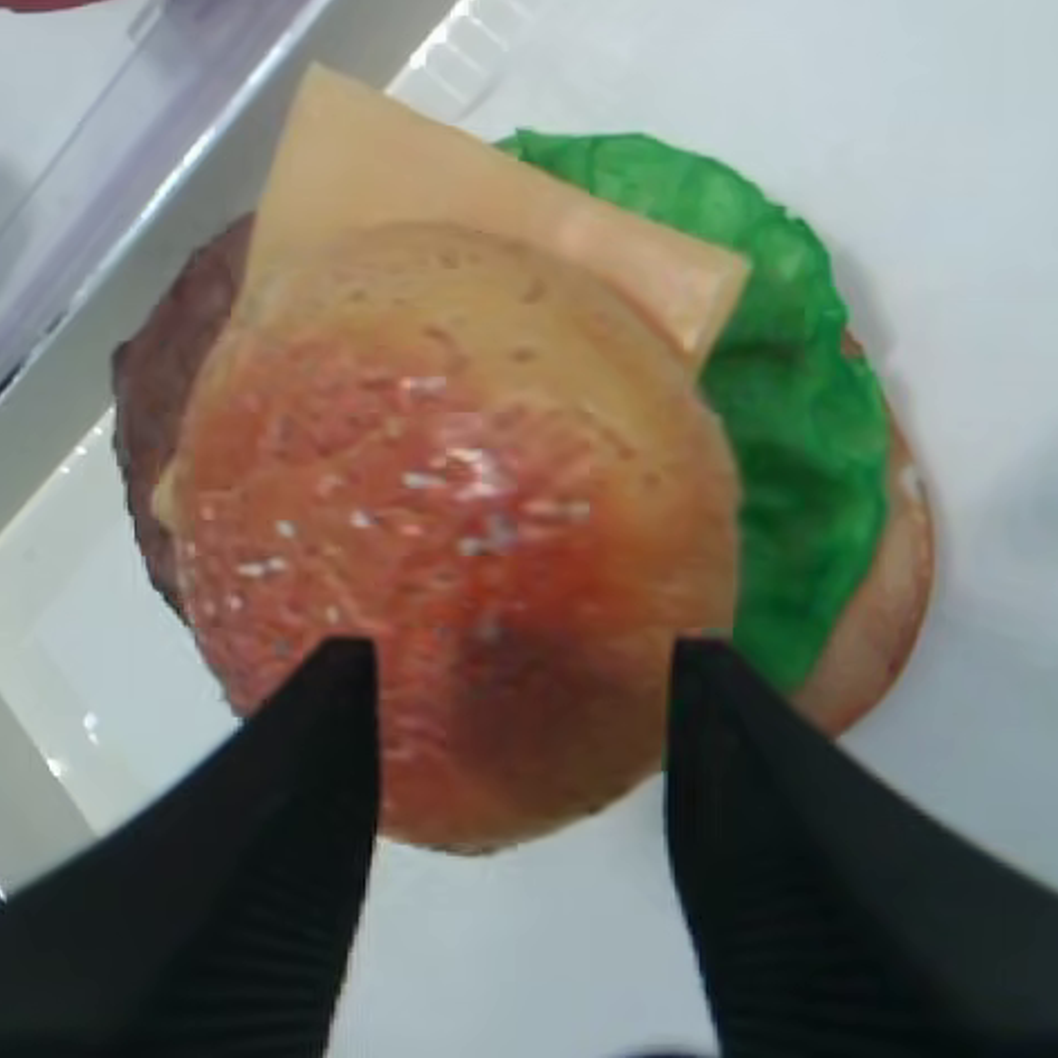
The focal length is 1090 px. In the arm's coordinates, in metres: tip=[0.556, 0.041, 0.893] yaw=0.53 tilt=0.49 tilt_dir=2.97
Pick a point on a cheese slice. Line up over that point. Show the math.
Cheese slice: at (395, 171)
Spot straight below the gripper: (537, 698)
Gap right in the picture: about -0.041 m
Gap up in the picture: about 0.071 m
Picture right, in the arm's axes = (cos(yaw), sin(yaw)) = (cos(0.53), sin(0.53)) = (0.863, 0.506)
Picture up, in the arm's axes = (-sin(yaw), cos(yaw)) = (-0.506, 0.863)
Move = gap right * picture right + gap up * picture up = -0.041 * (0.863, 0.506) + 0.071 * (-0.506, 0.863) = (-0.071, 0.041) m
New position = tip + move = (0.556, 0.041) + (-0.071, 0.041) = (0.485, 0.082) m
Distance to move = sqrt((-0.071)^2 + 0.041^2) = 0.082 m
Lined up to begin with (within 0.02 m)? 0.082 >= 0.02, so no
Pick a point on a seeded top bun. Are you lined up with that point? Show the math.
Seeded top bun: at (462, 599)
Spot straight below the gripper: (537, 698)
Gap right in the picture: about -0.009 m
Gap up in the picture: about 0.011 m
Picture right, in the arm's axes = (cos(yaw), sin(yaw)) = (cos(0.53), sin(0.53)) = (0.863, 0.506)
Picture up, in the arm's axes = (-sin(yaw), cos(yaw)) = (-0.506, 0.863)
Move = gap right * picture right + gap up * picture up = -0.009 * (0.863, 0.506) + 0.011 * (-0.506, 0.863) = (-0.013, 0.005) m
New position = tip + move = (0.556, 0.041) + (-0.013, 0.005) = (0.543, 0.046) m
Distance to move = sqrt((-0.013)^2 + 0.005^2) = 0.014 m
Lined up (within 0.02 m)? 0.014 < 0.02, so yes
